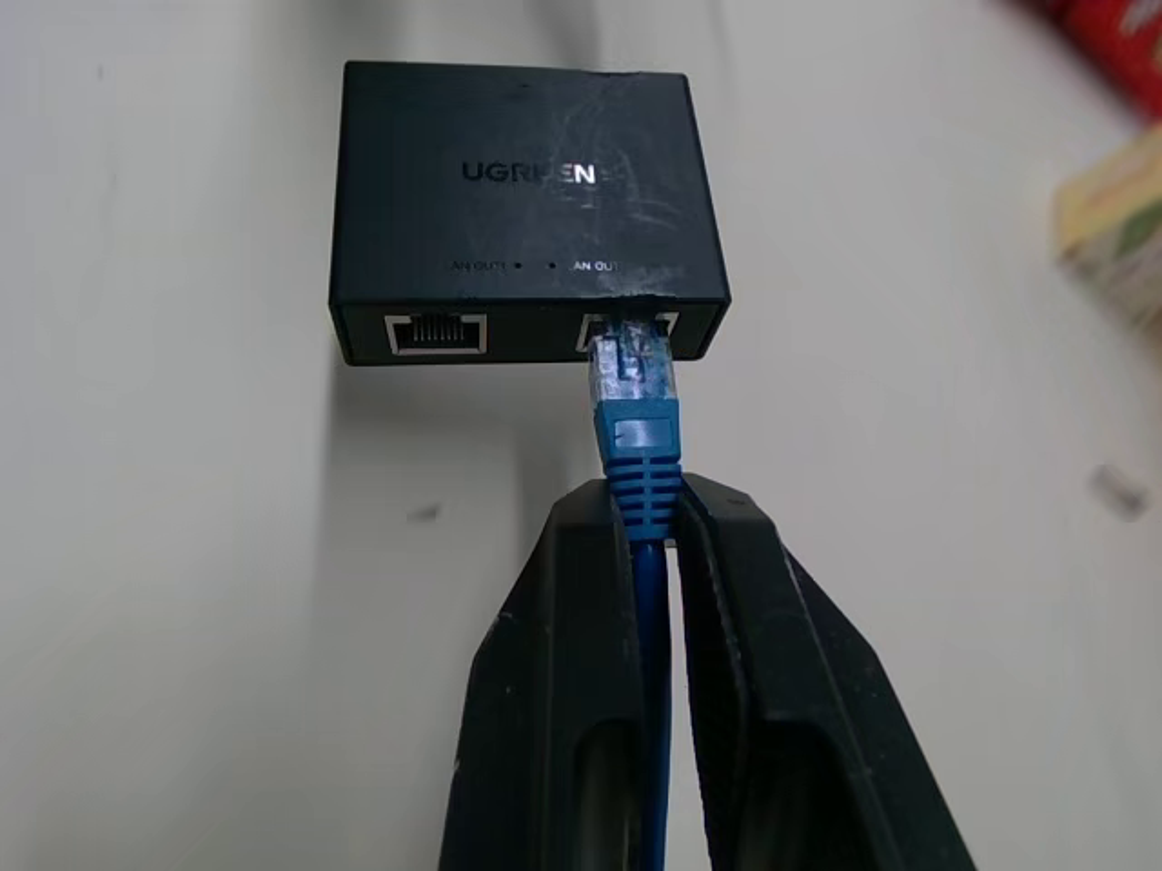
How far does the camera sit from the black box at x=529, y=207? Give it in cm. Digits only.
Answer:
10.8
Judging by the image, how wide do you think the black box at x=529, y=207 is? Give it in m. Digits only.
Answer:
0.059
